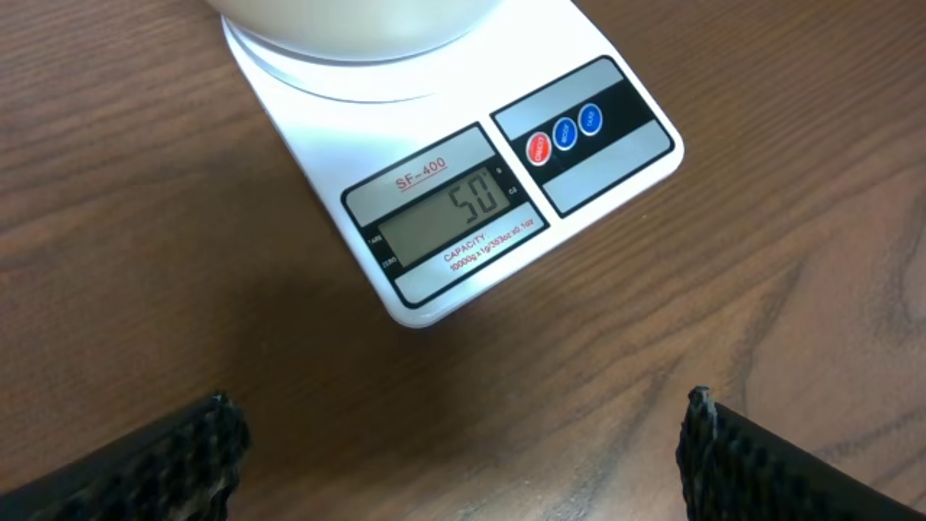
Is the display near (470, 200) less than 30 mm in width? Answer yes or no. yes
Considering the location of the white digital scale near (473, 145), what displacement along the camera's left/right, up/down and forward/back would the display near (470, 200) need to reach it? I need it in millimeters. 1 mm to the right, 24 mm up, 6 mm forward
